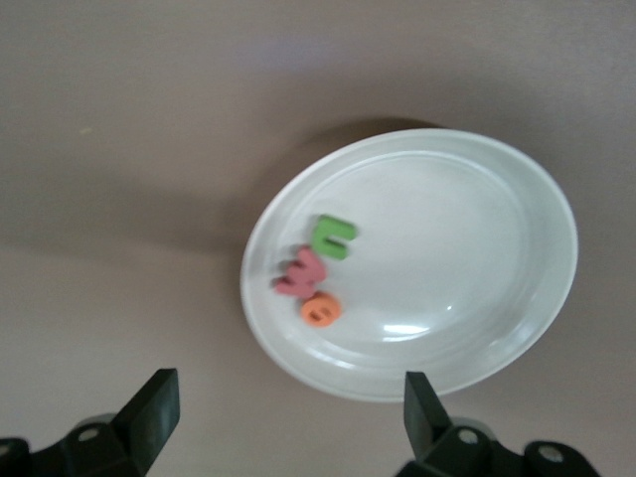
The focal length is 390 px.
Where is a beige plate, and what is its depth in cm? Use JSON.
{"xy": [468, 248], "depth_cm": 23.9}
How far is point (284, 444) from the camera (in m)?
0.35
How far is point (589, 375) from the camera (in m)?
0.30
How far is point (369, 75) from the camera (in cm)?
19.3
